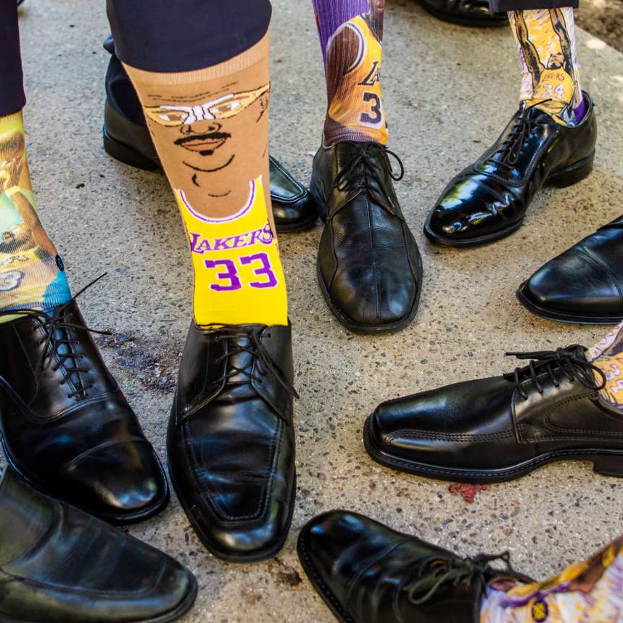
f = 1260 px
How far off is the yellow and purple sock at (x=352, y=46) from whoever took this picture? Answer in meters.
1.254 m

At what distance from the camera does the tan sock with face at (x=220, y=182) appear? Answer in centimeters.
98.2 cm

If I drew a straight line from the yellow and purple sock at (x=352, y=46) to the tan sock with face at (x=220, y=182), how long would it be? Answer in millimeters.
330 mm

